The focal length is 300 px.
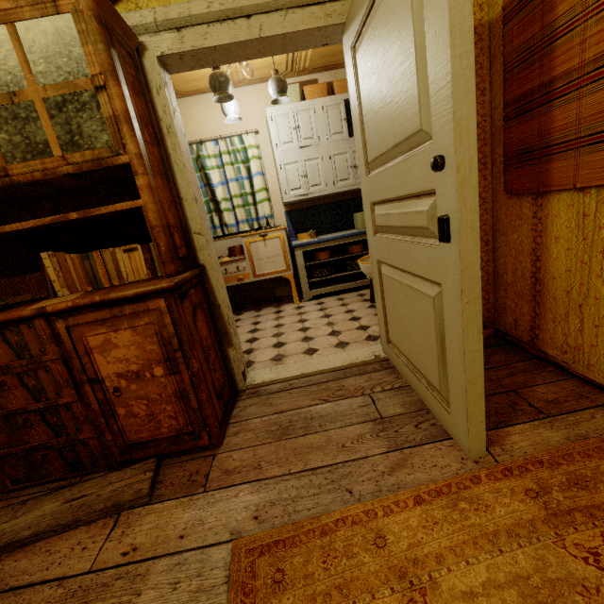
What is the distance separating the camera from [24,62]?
1.29m

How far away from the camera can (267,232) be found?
392 centimetres

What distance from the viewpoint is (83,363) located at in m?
1.50

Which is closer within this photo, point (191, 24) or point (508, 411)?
point (508, 411)

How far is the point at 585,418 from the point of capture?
1401mm

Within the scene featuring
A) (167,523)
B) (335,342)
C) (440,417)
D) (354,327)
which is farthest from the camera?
(354,327)

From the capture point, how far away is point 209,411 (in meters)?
1.63

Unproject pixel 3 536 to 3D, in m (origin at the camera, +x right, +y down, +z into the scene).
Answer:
(-1.31, 1.03, 1.33)

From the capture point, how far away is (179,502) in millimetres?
1378

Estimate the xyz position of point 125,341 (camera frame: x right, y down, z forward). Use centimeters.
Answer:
(-87, 19, 149)

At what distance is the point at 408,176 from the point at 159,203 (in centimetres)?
120

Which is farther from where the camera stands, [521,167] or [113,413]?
[521,167]

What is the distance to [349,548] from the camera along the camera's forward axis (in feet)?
3.42

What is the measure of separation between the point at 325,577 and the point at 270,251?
342cm

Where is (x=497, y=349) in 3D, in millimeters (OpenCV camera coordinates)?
(1367, 333, 2107)

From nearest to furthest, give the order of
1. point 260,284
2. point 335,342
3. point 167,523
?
point 167,523
point 335,342
point 260,284

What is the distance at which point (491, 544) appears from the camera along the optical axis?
98 cm

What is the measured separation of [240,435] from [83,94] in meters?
1.84

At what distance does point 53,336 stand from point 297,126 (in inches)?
136

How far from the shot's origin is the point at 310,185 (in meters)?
3.96

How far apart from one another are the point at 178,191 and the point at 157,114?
16.6 inches

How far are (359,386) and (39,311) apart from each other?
5.83 ft

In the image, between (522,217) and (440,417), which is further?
(522,217)
